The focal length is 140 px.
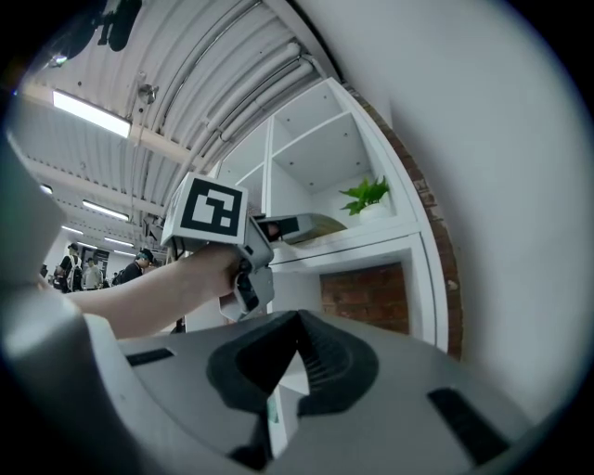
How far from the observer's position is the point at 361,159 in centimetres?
40.6

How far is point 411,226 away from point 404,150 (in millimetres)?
565

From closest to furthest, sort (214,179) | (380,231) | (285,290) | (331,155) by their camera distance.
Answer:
(214,179), (380,231), (285,290), (331,155)

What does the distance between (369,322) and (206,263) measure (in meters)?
0.510

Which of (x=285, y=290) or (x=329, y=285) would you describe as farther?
(x=329, y=285)

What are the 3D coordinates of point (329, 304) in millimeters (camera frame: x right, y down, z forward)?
(124, 254, 500)

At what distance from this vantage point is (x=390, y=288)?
39.7 cm

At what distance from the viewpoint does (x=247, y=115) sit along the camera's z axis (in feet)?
3.050

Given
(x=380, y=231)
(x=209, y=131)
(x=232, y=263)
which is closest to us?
(x=232, y=263)

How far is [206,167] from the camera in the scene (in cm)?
143.7

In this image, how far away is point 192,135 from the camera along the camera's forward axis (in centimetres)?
117.4

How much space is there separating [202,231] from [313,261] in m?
0.174

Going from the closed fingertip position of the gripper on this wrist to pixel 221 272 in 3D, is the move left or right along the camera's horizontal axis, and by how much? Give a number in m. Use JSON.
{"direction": "left", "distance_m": 0.076}

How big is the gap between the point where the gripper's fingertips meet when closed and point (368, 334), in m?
0.064

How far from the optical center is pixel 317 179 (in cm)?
49.7

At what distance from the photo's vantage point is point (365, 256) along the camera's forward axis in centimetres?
18.9

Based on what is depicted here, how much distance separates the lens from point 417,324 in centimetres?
16.7

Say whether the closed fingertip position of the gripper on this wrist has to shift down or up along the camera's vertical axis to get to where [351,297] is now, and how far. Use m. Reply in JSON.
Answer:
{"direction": "down", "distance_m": 0.158}

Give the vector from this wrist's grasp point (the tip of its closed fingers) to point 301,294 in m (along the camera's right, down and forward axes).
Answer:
(0.017, 0.095, 0.248)

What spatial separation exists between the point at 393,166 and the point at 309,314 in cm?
24.6

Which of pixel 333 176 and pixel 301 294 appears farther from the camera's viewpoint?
pixel 333 176

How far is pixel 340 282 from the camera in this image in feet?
1.639

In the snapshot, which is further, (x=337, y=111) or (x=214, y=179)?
(x=337, y=111)

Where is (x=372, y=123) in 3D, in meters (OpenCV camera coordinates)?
(0.157, -0.240, 0.224)

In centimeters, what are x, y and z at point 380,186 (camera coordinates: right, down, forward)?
(15.7, -9.7, 23.2)

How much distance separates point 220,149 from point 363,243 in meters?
1.694

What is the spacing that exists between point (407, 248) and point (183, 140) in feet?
7.206
